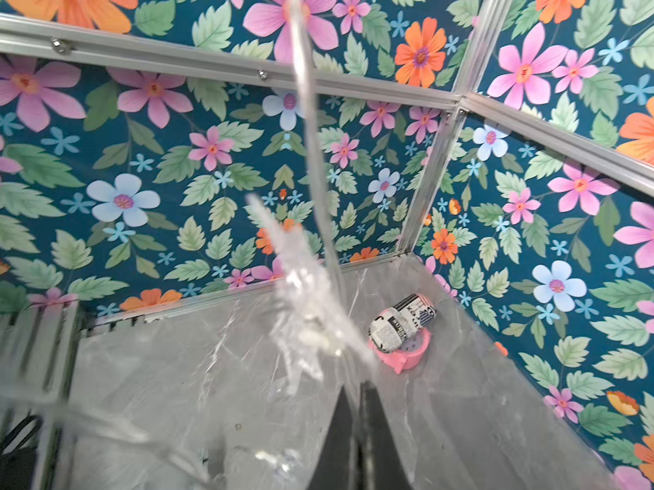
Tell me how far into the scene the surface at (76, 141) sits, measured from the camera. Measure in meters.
0.400 meters
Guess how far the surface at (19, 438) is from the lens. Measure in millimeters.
376 millimeters
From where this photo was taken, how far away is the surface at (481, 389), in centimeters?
51.8 centimeters
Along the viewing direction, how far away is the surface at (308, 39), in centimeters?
42.7 centimeters
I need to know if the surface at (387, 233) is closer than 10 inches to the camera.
nope
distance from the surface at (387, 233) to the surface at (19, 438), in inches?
28.6 inches
